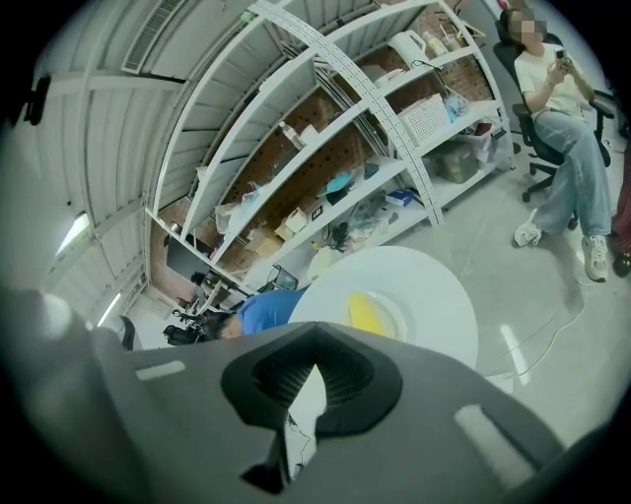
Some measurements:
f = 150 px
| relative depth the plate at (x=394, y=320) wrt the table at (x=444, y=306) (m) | 0.057 |
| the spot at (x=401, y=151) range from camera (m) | 0.712 |
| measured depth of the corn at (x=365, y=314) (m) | 0.271 |
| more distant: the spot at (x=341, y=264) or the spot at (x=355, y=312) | spot at (x=341, y=264) |
